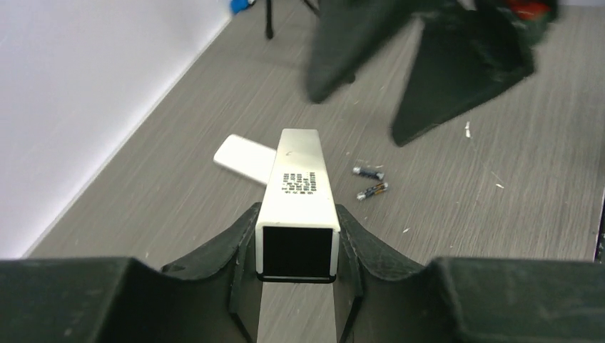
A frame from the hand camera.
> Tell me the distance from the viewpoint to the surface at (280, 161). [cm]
The camera is 16.7 cm from the surface at (280, 161).
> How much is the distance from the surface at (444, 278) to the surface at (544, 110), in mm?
I get 488 mm.
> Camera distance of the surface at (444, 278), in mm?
Roughly 38 mm.
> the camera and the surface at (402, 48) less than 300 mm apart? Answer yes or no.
No
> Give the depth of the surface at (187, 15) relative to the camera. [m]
About 0.657 m.
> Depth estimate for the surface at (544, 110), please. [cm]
Close to 40.7 cm.
